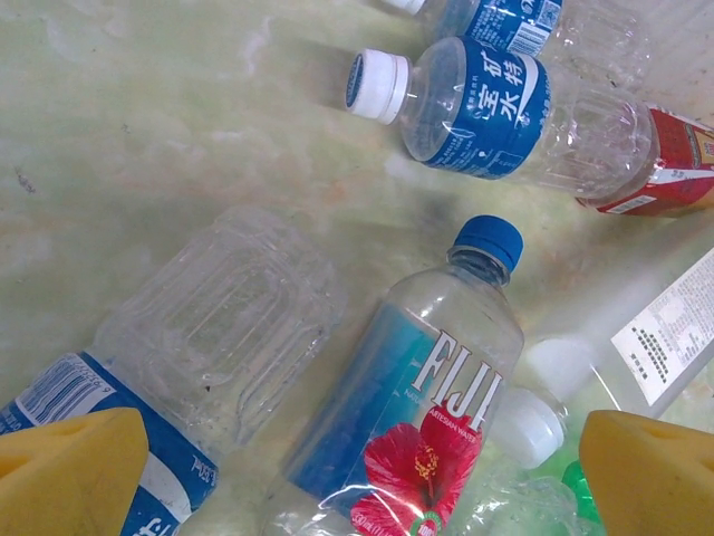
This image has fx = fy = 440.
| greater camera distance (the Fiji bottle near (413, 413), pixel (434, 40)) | pixel (434, 40) |
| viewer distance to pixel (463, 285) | 6.8 inches |
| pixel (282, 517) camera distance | 6.1 inches |
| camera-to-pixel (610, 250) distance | 11.2 inches |
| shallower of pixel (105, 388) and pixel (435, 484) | pixel (105, 388) |
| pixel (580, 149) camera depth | 8.7 inches |
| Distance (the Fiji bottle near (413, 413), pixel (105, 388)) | 3.8 inches |
